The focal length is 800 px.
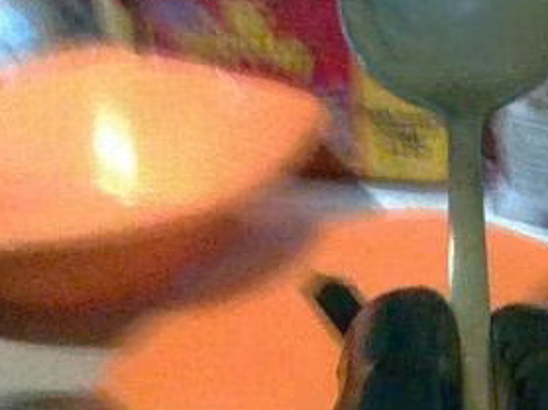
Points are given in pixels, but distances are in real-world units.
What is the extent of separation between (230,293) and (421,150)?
12.1cm

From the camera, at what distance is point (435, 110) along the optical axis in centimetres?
12.8

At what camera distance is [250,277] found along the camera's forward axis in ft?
0.951

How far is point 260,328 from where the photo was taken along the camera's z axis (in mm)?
266

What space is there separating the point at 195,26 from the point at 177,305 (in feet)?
0.534

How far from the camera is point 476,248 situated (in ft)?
0.374

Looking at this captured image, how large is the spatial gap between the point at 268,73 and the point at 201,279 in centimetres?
12.5

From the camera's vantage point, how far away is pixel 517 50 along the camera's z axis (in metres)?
0.121

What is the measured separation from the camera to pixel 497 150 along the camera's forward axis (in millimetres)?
327

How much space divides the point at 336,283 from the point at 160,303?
0.202 ft

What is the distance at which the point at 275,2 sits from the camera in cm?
36.3

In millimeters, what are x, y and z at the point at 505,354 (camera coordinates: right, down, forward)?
(26, 17, 86)

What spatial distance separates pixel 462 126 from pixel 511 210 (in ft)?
0.701

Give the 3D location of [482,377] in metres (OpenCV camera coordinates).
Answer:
(0.024, 0.020, 0.091)

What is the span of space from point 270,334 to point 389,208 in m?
0.112

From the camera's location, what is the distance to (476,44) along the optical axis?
12.2cm

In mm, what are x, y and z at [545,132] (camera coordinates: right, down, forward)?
(105, -29, 303)

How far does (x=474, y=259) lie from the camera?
0.367 ft
